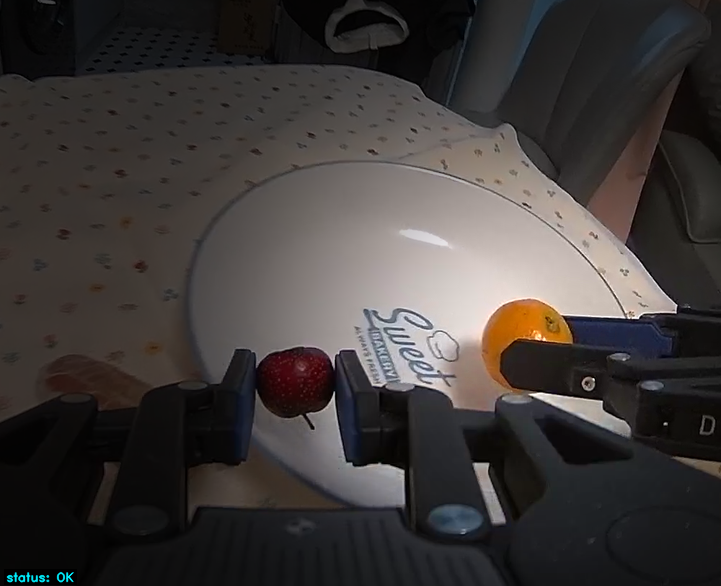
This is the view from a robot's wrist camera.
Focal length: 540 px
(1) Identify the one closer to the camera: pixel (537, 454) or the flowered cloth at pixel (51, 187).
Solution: pixel (537, 454)
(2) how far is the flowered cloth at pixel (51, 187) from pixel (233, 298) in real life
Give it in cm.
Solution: 15.1
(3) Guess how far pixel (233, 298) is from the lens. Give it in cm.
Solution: 21.9
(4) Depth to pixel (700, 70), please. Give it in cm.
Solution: 108.9
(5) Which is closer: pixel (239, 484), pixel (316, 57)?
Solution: pixel (239, 484)
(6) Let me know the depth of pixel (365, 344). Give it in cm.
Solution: 24.7
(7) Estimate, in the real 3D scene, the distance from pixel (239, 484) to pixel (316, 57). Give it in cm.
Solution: 110.7
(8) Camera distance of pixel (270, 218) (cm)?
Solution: 25.5
